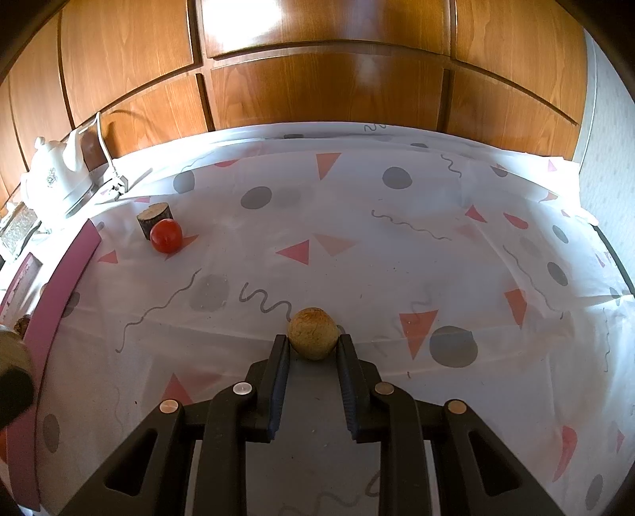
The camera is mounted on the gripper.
Operator: Along the horizontal axis of the image, is the red tomato-like fruit located at (166, 235) left or right of the tan round fruit located at (314, 334)?
Robot: left
Operator: Estimate the width of the tan round fruit located at (314, 334): is it above 0.4 in? Yes or no?
Robot: yes
Operator: Against the tan round fruit located at (314, 334), is the red tomato-like fruit located at (166, 235) down or up in the picture?
Robot: up
Operator: quick depth q: does the tan round fruit located at (314, 334) need to go farther from the cam or closer to the cam to get to the red tomato-like fruit located at (166, 235)?
Robot: farther
